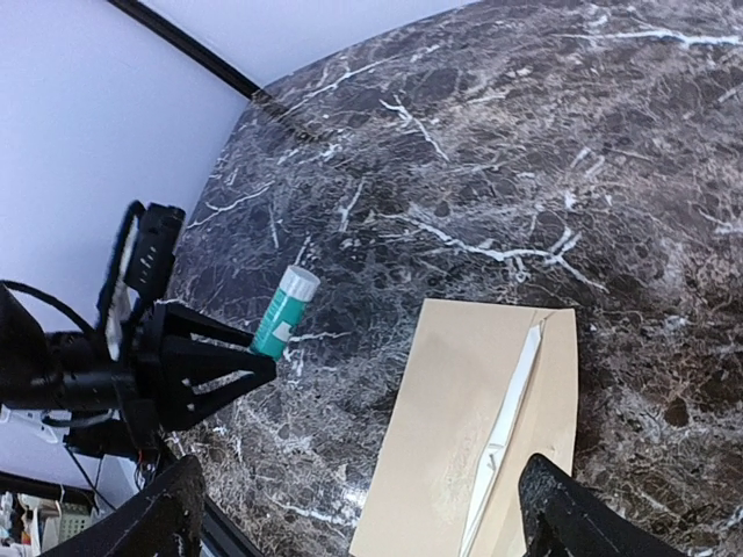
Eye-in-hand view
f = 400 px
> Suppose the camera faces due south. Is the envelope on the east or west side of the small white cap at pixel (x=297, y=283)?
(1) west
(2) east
1
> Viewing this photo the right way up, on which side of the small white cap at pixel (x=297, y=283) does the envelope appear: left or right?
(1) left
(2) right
2
